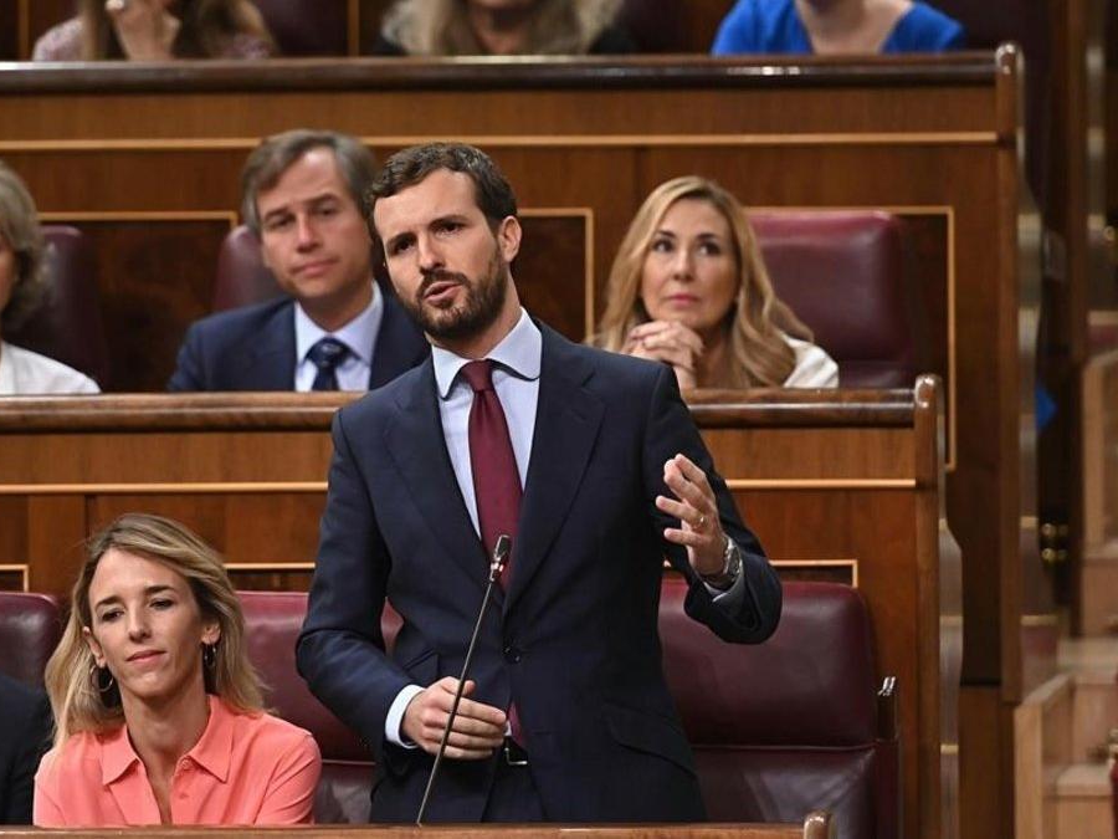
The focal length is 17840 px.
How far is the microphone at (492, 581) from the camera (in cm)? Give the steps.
Edge pixels: (507, 534), (422, 824)
True size across the line of sight ≈ 35.9 cm
Size in the image = √((507 - 422)² + (824 - 534)²) = 302 px
Distance from the camera = focal length · true size / size in the image = 17840 · 35.9 / 302 = 2120.7 cm
